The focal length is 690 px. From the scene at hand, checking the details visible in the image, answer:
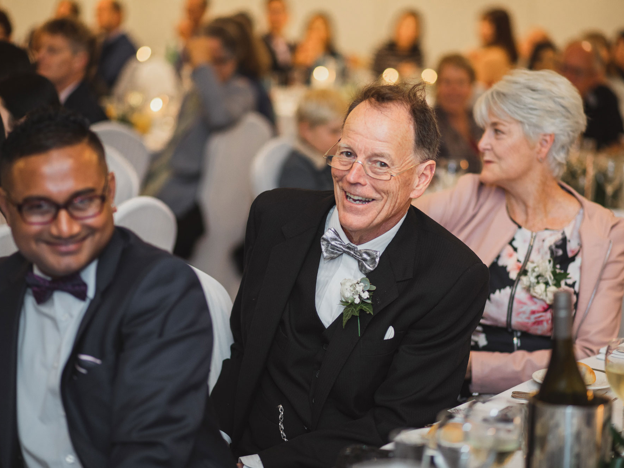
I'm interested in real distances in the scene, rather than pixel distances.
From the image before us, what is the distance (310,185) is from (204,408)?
2.23 m

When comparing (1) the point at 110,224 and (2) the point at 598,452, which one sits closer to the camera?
(2) the point at 598,452

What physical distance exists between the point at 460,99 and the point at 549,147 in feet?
8.39

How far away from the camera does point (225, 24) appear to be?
16.0ft

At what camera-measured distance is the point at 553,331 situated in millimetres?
1120

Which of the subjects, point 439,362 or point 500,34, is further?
point 500,34

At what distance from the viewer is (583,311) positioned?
2.25 metres

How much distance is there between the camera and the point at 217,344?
192 centimetres

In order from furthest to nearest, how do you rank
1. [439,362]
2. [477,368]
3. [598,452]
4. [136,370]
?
[477,368] → [439,362] → [136,370] → [598,452]

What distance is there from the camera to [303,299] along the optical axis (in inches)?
73.4

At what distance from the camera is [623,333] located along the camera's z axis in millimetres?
2689

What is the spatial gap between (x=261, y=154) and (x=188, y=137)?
3.57 feet

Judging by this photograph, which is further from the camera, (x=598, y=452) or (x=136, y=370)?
(x=136, y=370)

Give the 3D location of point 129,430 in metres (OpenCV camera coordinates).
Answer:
(-0.35, 0.38, 1.33)

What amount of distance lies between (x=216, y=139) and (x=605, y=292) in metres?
2.90

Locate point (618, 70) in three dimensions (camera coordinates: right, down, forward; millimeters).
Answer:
(3662, -1961, 8172)

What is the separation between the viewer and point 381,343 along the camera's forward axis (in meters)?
1.77

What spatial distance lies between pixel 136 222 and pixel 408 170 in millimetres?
1076

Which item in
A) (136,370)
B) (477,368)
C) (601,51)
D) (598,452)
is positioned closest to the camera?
(598,452)

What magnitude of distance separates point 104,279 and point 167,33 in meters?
11.1

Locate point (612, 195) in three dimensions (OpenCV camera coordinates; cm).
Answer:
(159, -21, 361)

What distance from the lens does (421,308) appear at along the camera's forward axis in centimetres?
175

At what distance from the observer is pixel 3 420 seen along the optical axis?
4.66 feet
